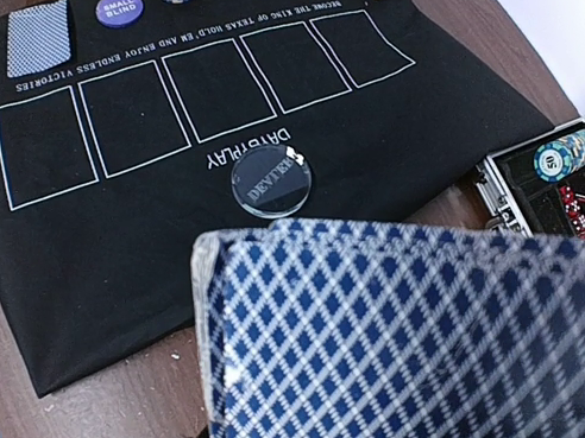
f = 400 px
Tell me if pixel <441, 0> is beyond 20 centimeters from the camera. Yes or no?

Yes.

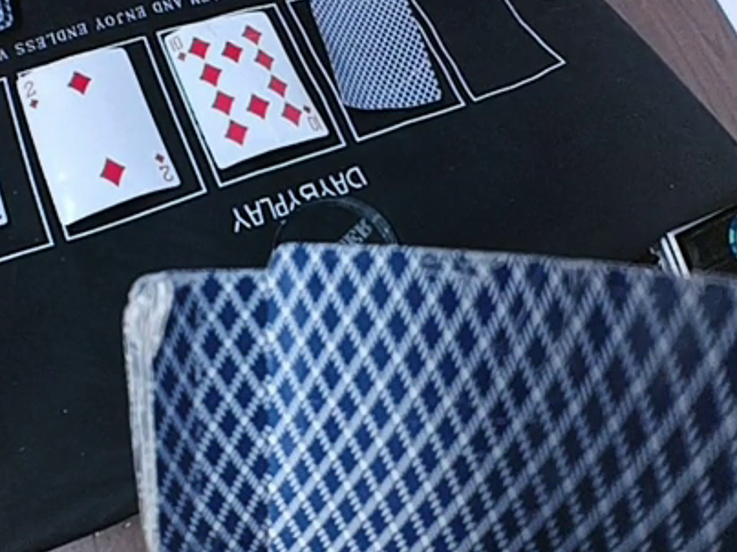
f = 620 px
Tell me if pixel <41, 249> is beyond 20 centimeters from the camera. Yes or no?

Yes.

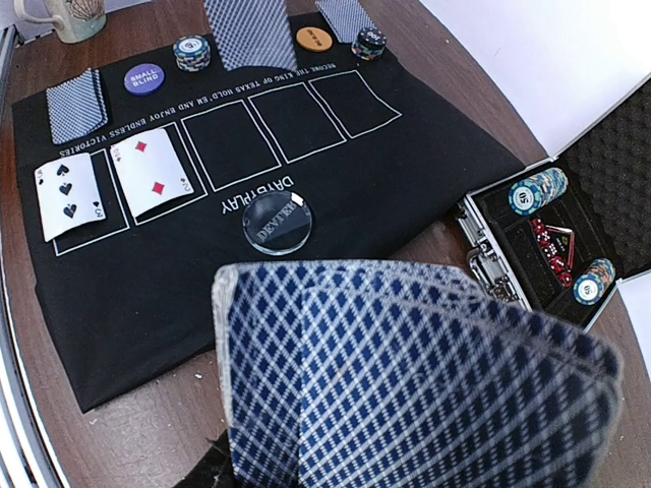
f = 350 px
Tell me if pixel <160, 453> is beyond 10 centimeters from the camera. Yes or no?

Yes.

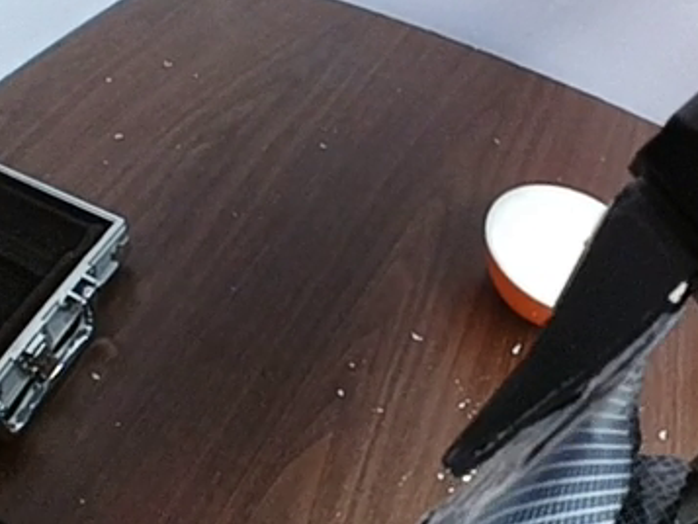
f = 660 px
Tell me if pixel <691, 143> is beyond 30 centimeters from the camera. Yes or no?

No.

